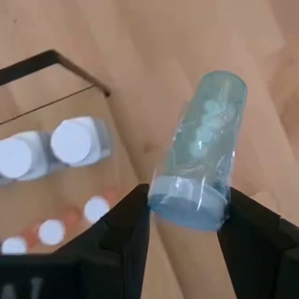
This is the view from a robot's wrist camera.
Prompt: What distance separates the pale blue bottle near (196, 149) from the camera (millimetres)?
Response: 95

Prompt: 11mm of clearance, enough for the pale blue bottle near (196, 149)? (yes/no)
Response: No

